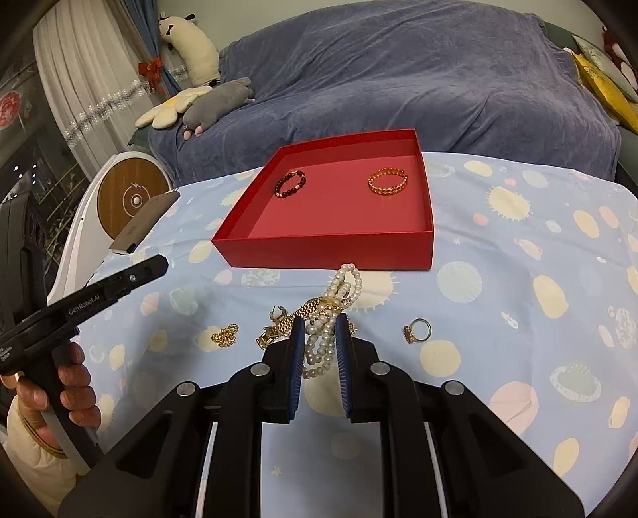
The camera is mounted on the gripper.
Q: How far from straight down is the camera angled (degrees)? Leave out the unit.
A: 44
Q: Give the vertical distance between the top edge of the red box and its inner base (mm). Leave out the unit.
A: 48
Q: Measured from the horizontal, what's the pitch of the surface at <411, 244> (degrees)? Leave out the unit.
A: 90
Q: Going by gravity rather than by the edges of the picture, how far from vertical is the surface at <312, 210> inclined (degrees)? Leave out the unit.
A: 89
